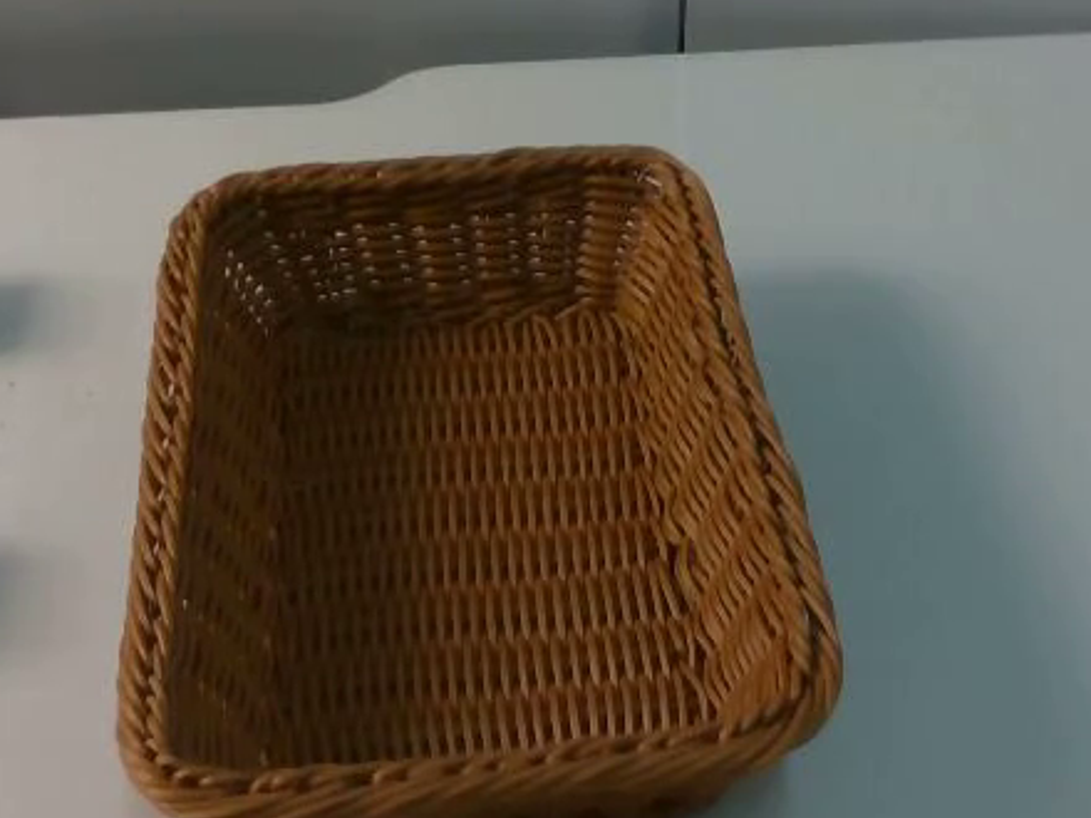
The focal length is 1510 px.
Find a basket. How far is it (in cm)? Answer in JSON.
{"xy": [479, 578], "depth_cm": 51.7}
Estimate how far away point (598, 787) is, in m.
0.399
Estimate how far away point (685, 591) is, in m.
0.505
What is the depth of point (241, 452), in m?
0.524
